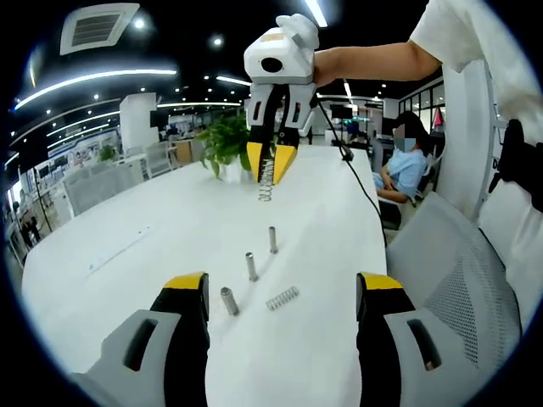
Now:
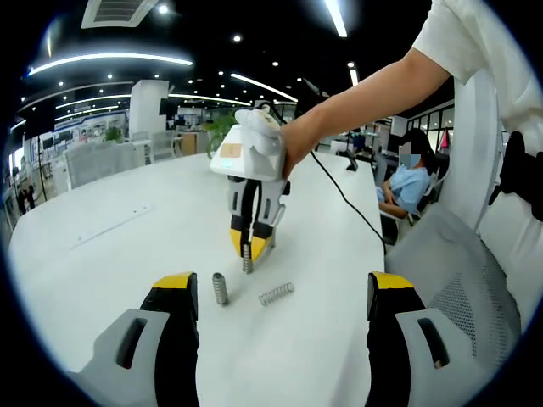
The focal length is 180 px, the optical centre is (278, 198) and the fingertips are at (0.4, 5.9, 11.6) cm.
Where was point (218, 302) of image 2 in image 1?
[229, 312]
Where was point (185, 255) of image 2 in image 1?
[194, 270]
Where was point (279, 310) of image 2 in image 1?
[285, 315]
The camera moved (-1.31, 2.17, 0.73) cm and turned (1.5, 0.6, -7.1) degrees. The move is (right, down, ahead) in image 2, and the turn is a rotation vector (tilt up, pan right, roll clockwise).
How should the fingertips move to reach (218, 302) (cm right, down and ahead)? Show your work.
Match in image 1: (229, 312)
Lens distortion: too large to triangulate
Estimated depth ≈ 20.5 cm
Right of the camera ≈ -8.2 cm
Down from the camera ≈ 14.1 cm
Offset = (right, down, depth) - fingertips = (-8.2, 14.1, 20.5) - (0.4, 5.9, 11.6) = (-8.6, 8.2, 8.9) cm
Would closing now pinch that exact spot? no
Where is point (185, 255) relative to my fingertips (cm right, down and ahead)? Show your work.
Match in image 1: (194, 270)
Lens distortion: too large to triangulate
Estimated depth ≈ 28.4 cm
Right of the camera ≈ -17.0 cm
Down from the camera ≈ 10.4 cm
Offset = (right, down, depth) - fingertips = (-17.0, 10.4, 28.4) - (0.4, 5.9, 11.6) = (-17.4, 4.5, 16.8) cm
Would closing now pinch that exact spot? no
